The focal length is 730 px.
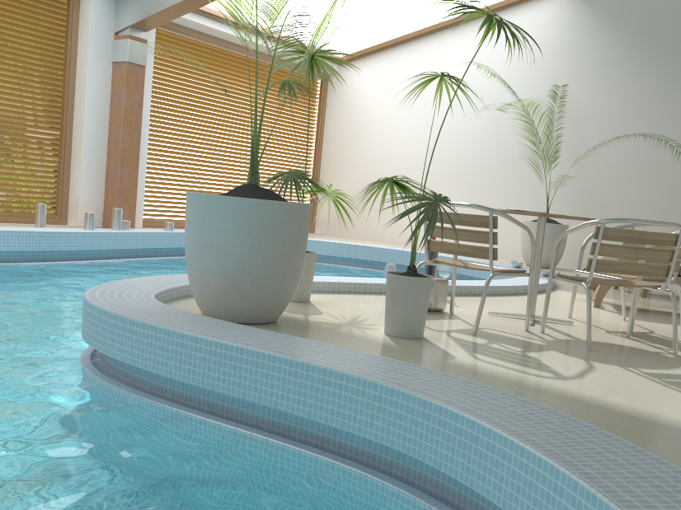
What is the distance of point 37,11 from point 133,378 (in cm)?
759

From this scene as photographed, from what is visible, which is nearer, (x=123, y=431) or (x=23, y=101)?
(x=123, y=431)

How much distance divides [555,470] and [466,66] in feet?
36.6

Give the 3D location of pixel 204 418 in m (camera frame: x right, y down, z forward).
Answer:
(-0.55, 0.66, 2.95)

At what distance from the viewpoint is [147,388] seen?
3298mm

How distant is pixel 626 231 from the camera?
157 inches

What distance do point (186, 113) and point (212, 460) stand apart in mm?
9616

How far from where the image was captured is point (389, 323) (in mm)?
3809

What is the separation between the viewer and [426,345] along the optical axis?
3.64 m

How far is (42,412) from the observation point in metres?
2.87

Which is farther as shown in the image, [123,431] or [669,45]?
[669,45]

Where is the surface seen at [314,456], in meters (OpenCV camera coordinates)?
(-0.09, 0.73, 2.65)

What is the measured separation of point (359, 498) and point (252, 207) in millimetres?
1685

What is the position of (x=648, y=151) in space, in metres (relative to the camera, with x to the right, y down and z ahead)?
(4.46, -1.50, 10.55)

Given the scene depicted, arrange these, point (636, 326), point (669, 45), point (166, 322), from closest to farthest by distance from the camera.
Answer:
point (166, 322), point (636, 326), point (669, 45)

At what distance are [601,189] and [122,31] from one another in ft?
23.4

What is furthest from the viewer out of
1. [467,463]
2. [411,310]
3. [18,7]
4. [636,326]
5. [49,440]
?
[18,7]

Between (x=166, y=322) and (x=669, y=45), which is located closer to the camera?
(x=166, y=322)

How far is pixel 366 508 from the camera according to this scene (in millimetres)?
2232

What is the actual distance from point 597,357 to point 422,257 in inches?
246

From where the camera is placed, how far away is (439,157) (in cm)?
1250

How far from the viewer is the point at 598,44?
11.0 metres

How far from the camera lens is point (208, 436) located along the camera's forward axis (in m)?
2.76
